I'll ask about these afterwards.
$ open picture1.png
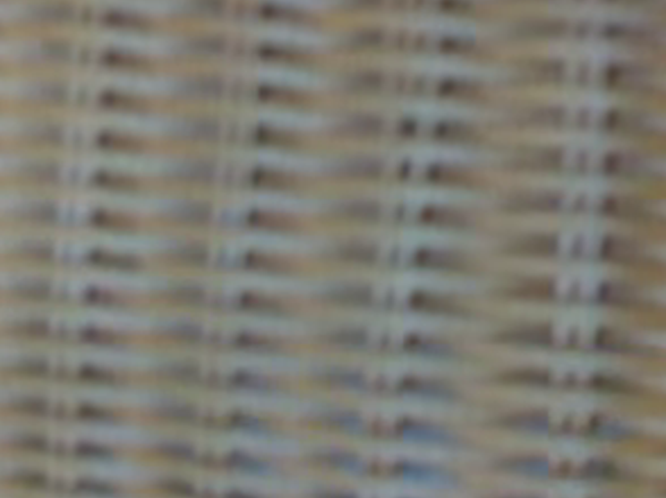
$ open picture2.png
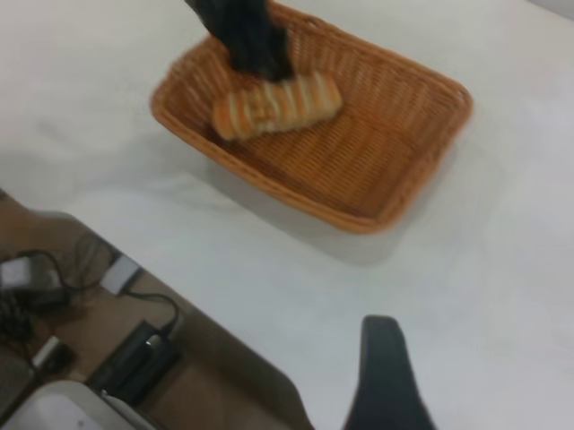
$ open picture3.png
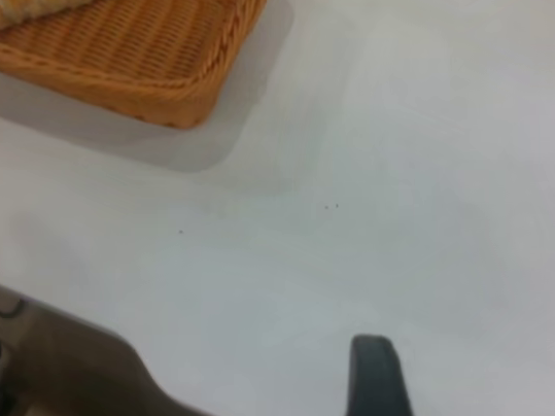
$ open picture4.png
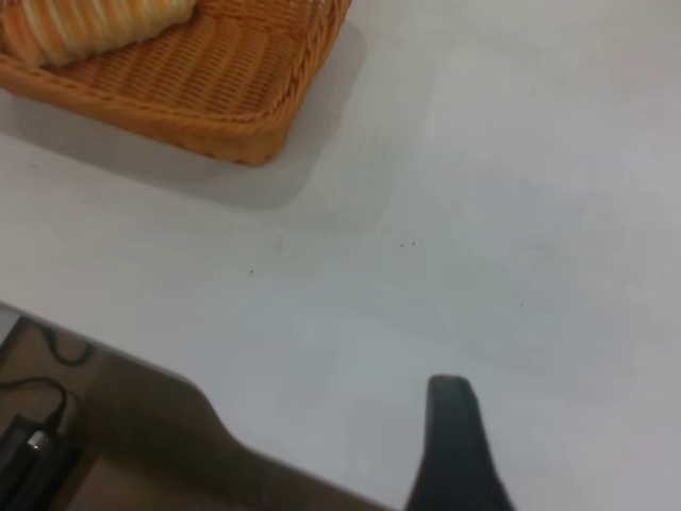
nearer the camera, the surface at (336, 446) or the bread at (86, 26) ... the surface at (336, 446)
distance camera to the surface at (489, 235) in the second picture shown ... 57.6 cm
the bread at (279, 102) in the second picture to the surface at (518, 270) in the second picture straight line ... 30.4 cm
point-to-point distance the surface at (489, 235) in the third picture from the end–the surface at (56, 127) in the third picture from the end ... 52.2 cm
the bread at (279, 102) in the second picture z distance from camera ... 59.4 cm
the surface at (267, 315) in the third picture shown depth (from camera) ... 42.9 cm
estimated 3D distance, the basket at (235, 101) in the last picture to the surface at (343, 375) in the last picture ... 22.9 cm
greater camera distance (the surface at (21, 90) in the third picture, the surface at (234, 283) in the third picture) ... the surface at (21, 90) in the third picture
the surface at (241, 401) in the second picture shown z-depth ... 135.2 cm
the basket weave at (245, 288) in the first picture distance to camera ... 19.6 cm
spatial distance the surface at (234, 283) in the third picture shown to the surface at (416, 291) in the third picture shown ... 12.8 cm
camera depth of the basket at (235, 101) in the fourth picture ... 50.4 cm
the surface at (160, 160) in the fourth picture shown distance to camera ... 49.6 cm
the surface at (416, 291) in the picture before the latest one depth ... 44.2 cm
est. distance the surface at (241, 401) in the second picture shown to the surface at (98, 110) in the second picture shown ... 89.9 cm
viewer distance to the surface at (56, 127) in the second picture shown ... 67.7 cm
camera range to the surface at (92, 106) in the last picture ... 42.0 cm
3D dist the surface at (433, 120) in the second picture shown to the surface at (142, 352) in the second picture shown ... 103.7 cm
